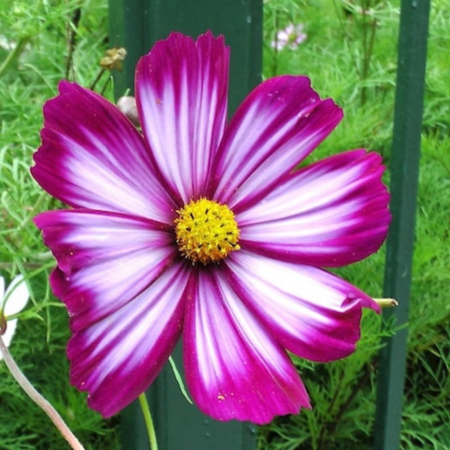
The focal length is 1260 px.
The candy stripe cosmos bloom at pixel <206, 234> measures 7.4 centimetres across.
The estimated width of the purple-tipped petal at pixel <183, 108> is 1.7 centimetres.
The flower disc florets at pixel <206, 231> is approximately 1.3 centimetres in width.
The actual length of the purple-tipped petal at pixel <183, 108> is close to 3.2 centimetres.
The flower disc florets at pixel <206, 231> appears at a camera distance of 23.9 centimetres.
